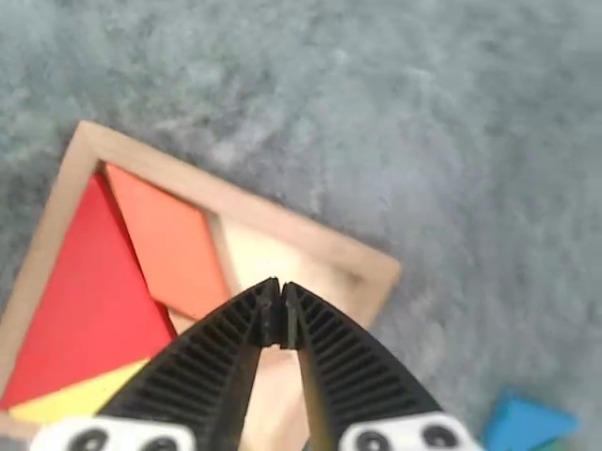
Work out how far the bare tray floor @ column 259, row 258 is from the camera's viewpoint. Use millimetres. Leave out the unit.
162
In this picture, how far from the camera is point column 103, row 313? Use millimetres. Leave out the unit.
153
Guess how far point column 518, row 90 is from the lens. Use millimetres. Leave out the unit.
161
